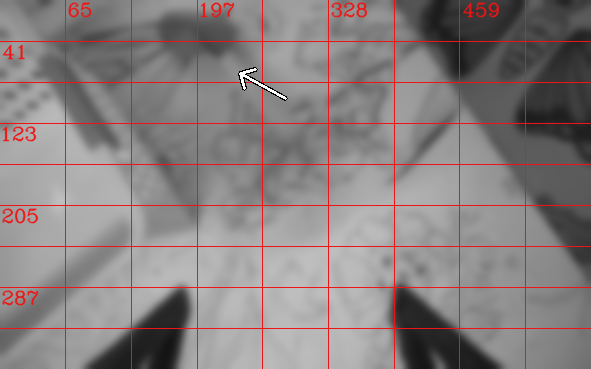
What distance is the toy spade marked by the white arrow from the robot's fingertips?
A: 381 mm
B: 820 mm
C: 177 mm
C
